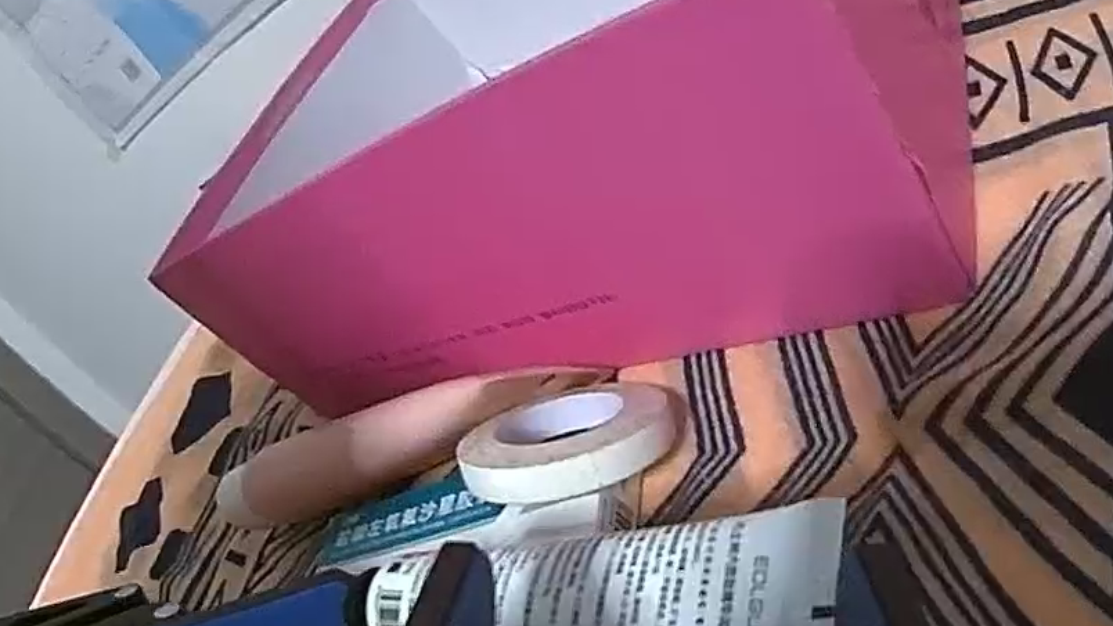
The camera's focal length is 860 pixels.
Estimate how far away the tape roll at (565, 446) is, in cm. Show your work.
Physical span ≈ 5.7 cm
Edges: (461, 472), (677, 418)
Span in pixels = sqrt((677 - 461)^2 + (472 - 418)^2) = 223 px
Distance from the camera = focal length * physical span / span in pixels = 860 * 5.7 / 223 = 22.0 cm
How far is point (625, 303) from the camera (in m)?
0.243
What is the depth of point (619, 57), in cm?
17.2
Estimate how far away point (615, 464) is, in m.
0.208
